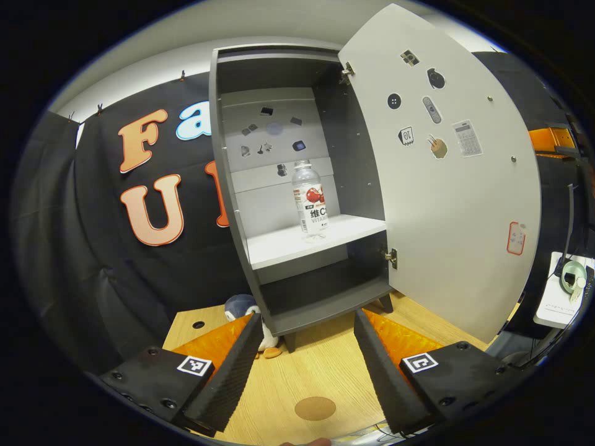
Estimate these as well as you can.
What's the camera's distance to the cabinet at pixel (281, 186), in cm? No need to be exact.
65 cm

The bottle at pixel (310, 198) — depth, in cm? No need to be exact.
40 cm

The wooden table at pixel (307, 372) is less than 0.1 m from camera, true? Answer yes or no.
no

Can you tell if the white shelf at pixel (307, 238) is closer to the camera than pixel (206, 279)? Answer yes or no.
yes

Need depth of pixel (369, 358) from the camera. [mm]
89 mm

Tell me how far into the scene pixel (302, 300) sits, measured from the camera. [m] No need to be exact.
0.52 m

